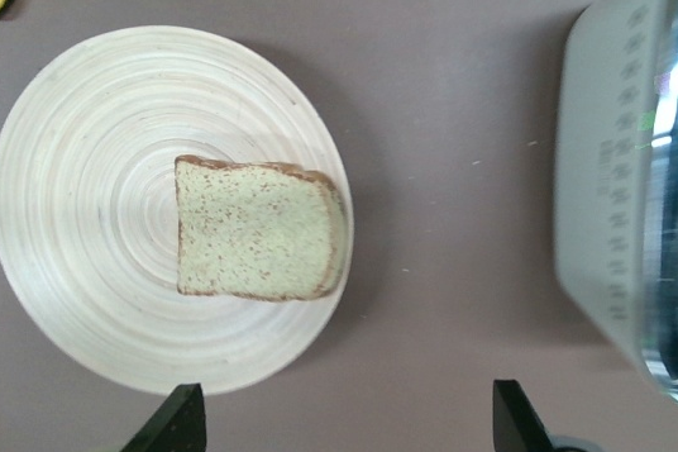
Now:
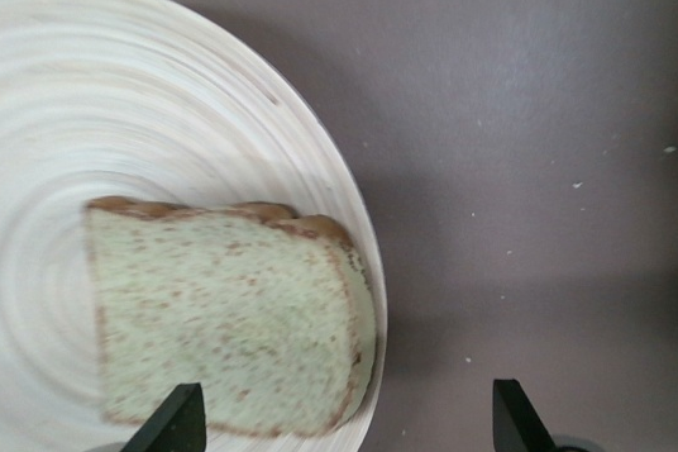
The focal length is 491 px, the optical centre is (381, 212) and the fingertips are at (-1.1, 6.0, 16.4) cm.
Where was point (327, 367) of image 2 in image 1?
[316, 257]
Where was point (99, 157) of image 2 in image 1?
[183, 131]
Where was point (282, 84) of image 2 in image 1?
[297, 92]
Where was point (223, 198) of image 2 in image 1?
[258, 159]
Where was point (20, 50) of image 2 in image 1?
[144, 65]
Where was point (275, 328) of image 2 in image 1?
[287, 234]
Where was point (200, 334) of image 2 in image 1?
[242, 239]
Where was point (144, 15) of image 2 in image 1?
[221, 50]
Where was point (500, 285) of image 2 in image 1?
[426, 223]
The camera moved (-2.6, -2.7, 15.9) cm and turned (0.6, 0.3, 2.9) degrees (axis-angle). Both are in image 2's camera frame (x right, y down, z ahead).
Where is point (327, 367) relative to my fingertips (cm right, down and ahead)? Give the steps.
Same point in image 1: (316, 257)
Lens distortion: small
Without the rotation = (316, 257) rotated by (-0.6, -0.3, -2.9) degrees = (316, 266)
Parallax in y = 266 - 367 = -101 px
Pixels from centre = 266 - 212 = 54 px
Depth = (focal length · move down - pixels from centre · move ahead) / parallax = (491 · (-2.7) - 54 · 15.9) / (-101) = (-1325.7 - 858.6) / (-101) = -2184.3 / (-101) = 21.6 cm
Right of the camera = (x - centre x) · depth / focal length = (327 - 381) · 21.6 / 491 = -2.4 cm
Down from the camera = (y - centre y) · depth / focal length = (367 - 212) · 21.6 / 491 = 6.8 cm
From the fingertips = (right, down, depth) - fingertips = (-2.4, 6.8, 21.6) - (-1.1, 6.0, 16.4) = (-1.3, 0.8, 5.2) cm
Is that point where the fingertips would close? no
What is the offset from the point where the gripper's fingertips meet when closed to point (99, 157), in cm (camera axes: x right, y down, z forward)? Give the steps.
Same point in image 1: (183, 131)
Lens distortion: small
Without the rotation = (183, 131) rotated by (-0.6, -0.3, -2.9) degrees = (177, 146)
Parallax in x = 177 - 99 = 78 px
Pixels from centre = 177 - 381 = -204 px
Depth = (focal length · move right - pixels from centre · move ahead) / parallax = (491 · (-2.6) - (-204) · 15.9) / 78 = (-1276.6 - (-3243.6)) / 78 = 1967 / 78 = 25.2 cm
Right of the camera ≈ -14.7 cm
Down from the camera ≈ -2.8 cm
From the fingertips = (right, down, depth) - fingertips = (-14.7, -2.8, 25.2) - (-1.1, 6.0, 16.4) = (-13.6, -8.8, 8.8) cm
Is that point where the fingertips would close? no
